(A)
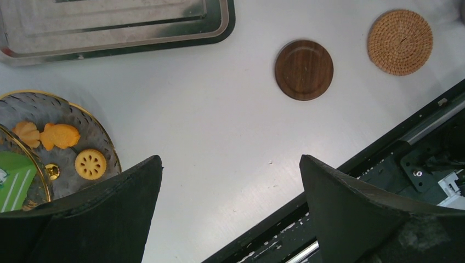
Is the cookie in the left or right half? Left.
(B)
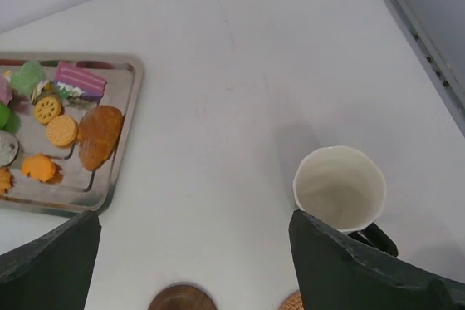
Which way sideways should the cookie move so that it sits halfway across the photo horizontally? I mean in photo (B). Right.
